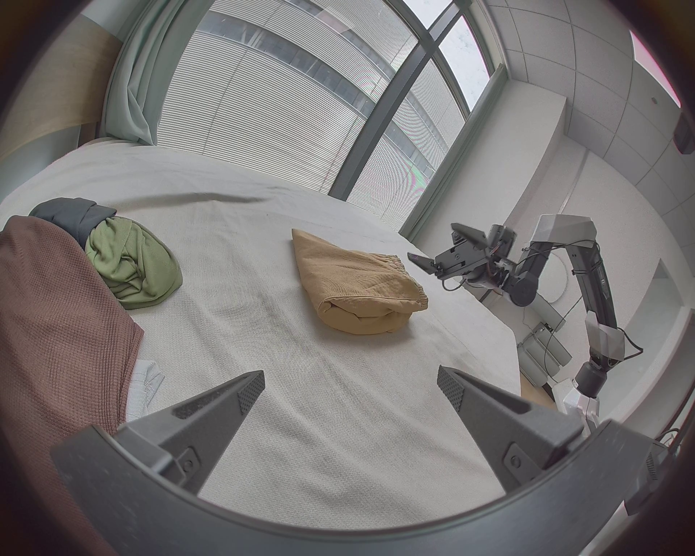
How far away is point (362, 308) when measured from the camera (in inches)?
9.98

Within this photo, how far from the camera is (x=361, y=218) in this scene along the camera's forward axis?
109.3 centimetres

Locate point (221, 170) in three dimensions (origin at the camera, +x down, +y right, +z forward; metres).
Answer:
(-0.423, -0.494, 0.589)

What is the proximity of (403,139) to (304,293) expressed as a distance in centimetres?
168.5

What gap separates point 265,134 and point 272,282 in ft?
3.54

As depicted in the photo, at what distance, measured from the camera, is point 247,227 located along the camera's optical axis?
34.8 cm

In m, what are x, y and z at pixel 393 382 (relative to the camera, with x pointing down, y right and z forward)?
(0.138, 0.062, 0.228)

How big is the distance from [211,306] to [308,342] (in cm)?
12.0

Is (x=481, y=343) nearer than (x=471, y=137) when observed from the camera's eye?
Yes

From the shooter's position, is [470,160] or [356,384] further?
[470,160]

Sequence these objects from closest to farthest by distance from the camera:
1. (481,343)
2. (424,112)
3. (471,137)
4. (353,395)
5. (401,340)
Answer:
(353,395)
(401,340)
(481,343)
(424,112)
(471,137)

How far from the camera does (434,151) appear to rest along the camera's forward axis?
61.83 inches

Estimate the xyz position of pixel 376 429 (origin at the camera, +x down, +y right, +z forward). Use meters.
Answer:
(0.157, 0.030, 0.162)

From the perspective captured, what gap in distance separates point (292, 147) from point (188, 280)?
1.17 metres

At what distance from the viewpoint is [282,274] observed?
291 mm

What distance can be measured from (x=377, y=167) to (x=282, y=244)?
1402 mm

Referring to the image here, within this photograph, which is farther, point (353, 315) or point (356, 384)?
point (353, 315)

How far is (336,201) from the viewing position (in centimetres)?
119.6

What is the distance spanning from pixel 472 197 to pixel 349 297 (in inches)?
83.16

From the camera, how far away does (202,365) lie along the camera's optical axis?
131 millimetres

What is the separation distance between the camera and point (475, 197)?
5.357 feet

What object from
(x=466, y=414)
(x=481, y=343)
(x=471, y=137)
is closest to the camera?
(x=466, y=414)

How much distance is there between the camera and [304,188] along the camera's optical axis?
1.07 meters
